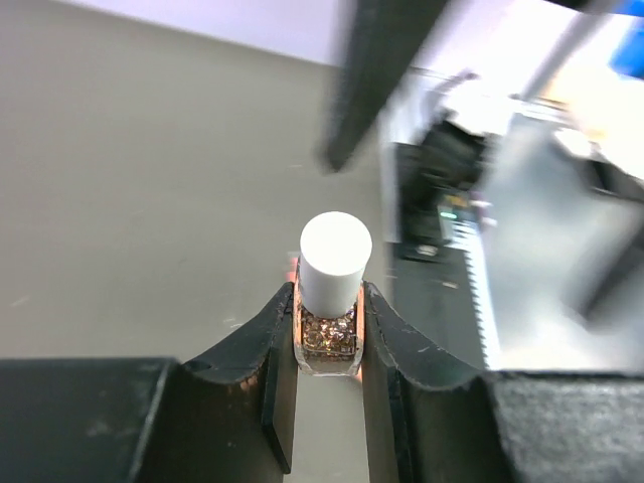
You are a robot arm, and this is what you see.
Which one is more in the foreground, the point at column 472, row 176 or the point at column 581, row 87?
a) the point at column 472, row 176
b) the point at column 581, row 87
a)

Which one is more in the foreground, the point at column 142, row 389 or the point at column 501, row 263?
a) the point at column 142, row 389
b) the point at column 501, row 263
a)

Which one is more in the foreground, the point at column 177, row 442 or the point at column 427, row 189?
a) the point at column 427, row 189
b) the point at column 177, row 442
b)

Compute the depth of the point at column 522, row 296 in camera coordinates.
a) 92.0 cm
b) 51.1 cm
b)

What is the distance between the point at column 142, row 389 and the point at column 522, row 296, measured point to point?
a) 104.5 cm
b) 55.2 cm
b)

